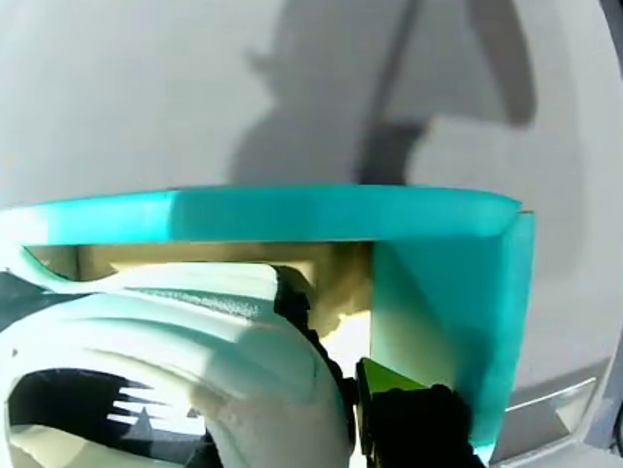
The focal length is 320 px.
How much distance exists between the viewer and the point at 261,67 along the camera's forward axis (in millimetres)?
183

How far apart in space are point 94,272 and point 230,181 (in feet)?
0.403

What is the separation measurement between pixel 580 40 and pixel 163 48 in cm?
36.3

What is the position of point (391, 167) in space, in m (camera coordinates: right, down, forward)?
(0.049, -0.041, 0.188)

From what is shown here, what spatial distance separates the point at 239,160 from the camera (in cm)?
18.8

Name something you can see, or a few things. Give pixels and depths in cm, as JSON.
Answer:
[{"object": "box wall", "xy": [438, 283], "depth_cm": 8.4}]

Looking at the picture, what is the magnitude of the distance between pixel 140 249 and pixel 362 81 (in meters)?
0.178

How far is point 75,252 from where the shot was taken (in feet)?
0.615

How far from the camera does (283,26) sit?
7.09 inches

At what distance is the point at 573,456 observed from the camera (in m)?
0.188

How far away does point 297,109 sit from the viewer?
185 millimetres

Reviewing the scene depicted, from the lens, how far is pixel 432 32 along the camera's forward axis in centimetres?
17.8

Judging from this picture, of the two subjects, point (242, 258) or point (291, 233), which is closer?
point (291, 233)

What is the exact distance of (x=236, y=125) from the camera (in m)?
0.187

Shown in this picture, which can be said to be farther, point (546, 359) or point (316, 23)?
point (546, 359)

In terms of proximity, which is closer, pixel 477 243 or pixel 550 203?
pixel 477 243

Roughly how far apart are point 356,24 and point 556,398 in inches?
14.54

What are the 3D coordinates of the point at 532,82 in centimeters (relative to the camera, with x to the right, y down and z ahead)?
(16.7, -12.1, 18.0)
